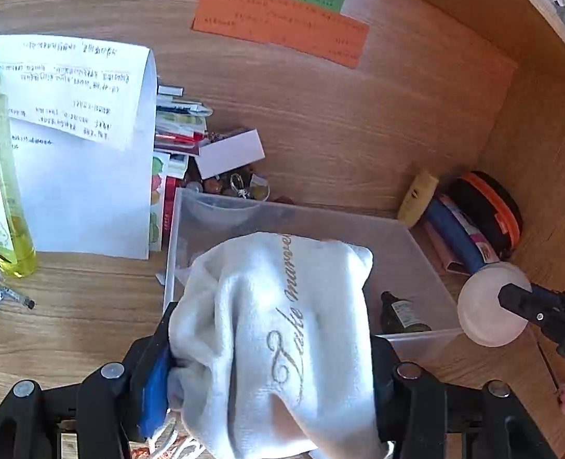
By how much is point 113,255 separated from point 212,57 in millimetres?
240

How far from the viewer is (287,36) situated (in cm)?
32.1

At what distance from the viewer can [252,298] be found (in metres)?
0.08

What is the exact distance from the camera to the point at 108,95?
0.16m

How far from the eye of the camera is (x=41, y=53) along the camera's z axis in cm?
13.9

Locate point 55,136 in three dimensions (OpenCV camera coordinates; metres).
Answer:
(-0.184, -0.077, 0.204)

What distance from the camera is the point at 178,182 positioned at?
11.49 inches

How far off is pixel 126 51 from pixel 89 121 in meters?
0.05

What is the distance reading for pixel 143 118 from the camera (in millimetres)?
210

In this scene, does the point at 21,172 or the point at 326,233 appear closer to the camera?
the point at 21,172

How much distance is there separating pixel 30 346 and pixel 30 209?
128 mm

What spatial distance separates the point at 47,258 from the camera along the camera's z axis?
0.26 metres

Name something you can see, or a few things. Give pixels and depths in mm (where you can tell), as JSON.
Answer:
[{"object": "white cloth pouch", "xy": [288, 350], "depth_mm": 76}, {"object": "clear plastic bin", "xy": [417, 250]}]

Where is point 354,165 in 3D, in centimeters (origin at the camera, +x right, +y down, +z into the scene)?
(10.9, -9.5, 46.3)

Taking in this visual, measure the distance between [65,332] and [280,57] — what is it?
361mm

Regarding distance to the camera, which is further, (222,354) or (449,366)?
(449,366)

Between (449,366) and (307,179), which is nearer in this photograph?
(449,366)

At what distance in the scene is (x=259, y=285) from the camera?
87mm
